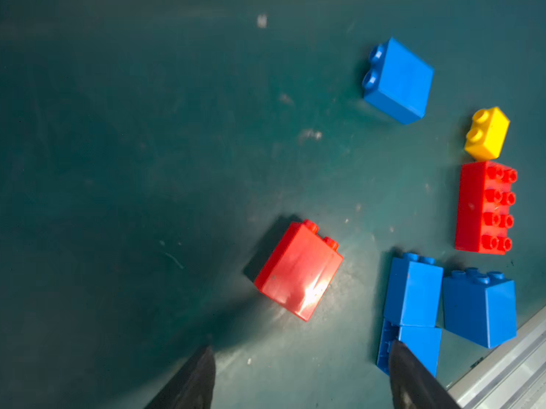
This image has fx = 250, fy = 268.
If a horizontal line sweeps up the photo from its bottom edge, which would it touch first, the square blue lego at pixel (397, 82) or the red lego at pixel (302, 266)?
the red lego
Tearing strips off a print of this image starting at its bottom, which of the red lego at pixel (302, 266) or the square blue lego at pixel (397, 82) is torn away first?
the red lego
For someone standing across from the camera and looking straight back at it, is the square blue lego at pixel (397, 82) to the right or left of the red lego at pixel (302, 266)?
left
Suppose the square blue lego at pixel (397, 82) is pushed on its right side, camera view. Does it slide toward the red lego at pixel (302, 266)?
yes
